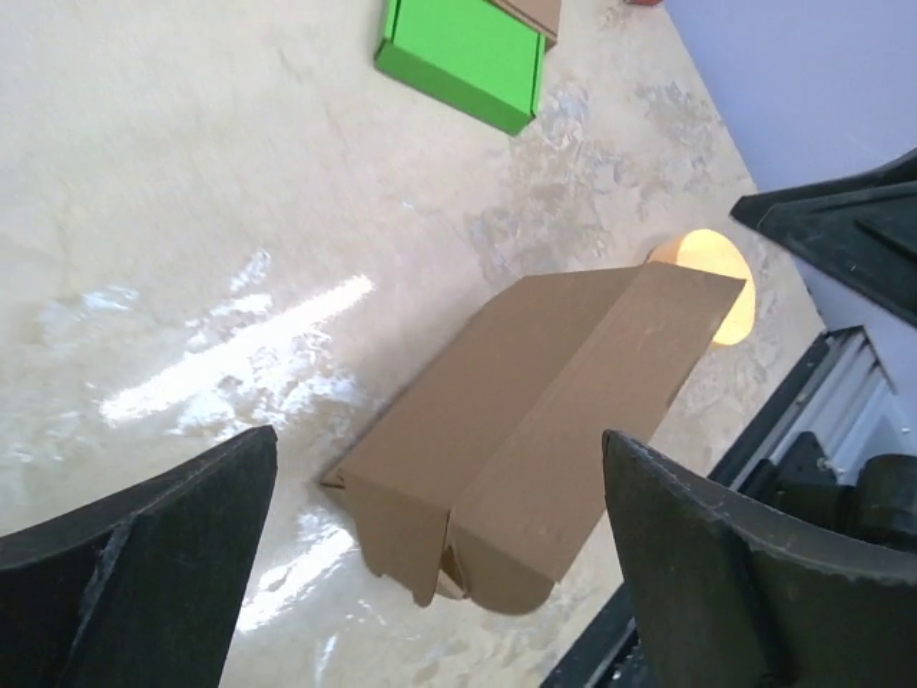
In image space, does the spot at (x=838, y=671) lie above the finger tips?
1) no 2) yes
1
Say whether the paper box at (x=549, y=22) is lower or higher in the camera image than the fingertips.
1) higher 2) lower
1
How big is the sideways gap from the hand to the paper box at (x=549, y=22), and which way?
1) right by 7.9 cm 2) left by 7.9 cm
1
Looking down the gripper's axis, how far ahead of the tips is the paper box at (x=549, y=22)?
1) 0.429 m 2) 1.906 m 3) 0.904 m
1
